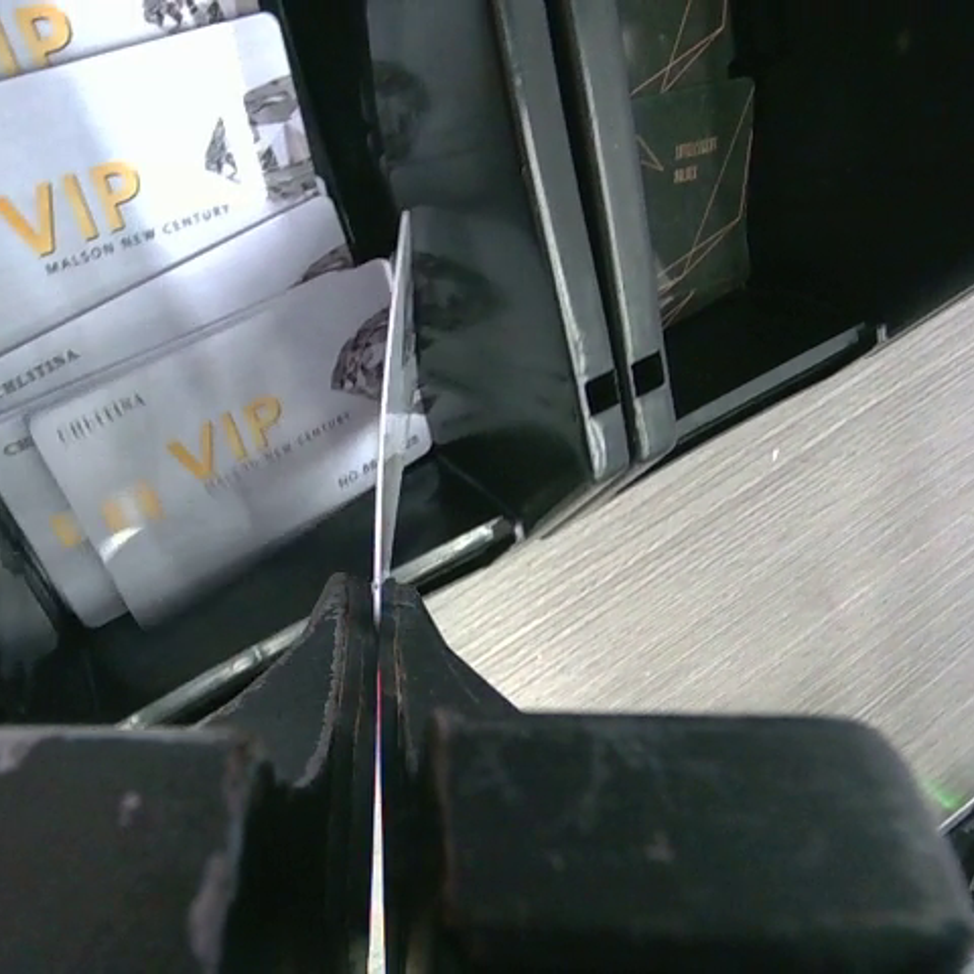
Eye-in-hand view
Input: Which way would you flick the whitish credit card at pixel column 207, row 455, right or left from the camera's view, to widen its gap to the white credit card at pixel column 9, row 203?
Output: right
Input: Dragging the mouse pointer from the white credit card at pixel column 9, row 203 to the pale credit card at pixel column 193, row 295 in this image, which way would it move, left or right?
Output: right
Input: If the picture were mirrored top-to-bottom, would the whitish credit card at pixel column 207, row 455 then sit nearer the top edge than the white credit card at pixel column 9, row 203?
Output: yes
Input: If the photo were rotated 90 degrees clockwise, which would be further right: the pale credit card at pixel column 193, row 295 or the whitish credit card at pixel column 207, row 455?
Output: the pale credit card
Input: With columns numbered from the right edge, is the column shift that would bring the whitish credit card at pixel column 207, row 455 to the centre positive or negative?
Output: negative
